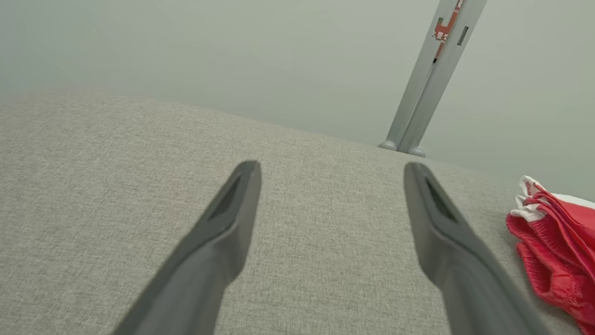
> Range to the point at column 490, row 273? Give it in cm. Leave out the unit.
6.8
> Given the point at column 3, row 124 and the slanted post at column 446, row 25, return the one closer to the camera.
point at column 3, row 124
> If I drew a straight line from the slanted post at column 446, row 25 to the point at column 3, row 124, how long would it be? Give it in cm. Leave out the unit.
65.2
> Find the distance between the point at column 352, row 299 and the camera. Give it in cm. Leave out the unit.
23.5
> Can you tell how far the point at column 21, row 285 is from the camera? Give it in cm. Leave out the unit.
20.5
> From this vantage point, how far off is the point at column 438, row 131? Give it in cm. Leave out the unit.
74.1
